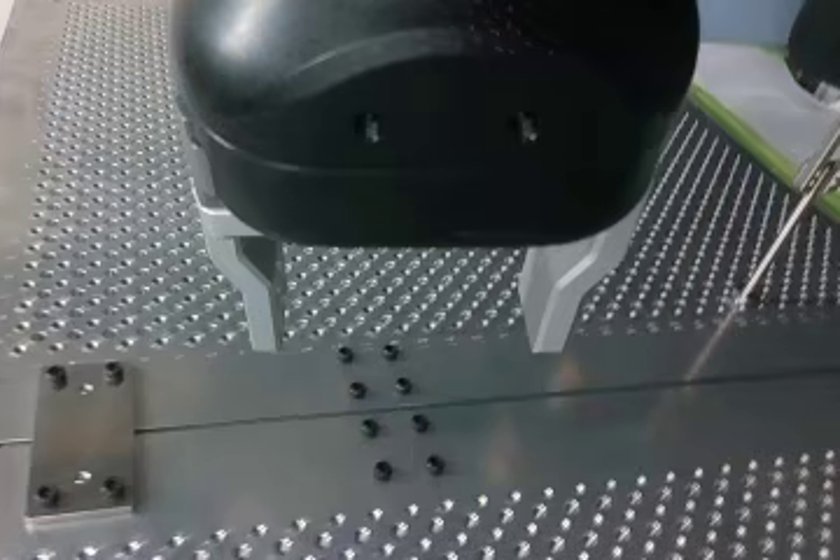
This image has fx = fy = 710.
The screwed plate at (x=82, y=435) is how far from the camera?
=> 14.7 inches
How wide does the hand have to open to take the screwed plate at (x=82, y=435)?
=> 1.9 inches
What's the spatial distance between the screwed plate at (x=82, y=435) and the perforated table at (x=87, y=176)?
=> 10.5 inches
Where along the depth axis is the perforated table at (x=87, y=176), counting from the camera?
=> 22.4 inches
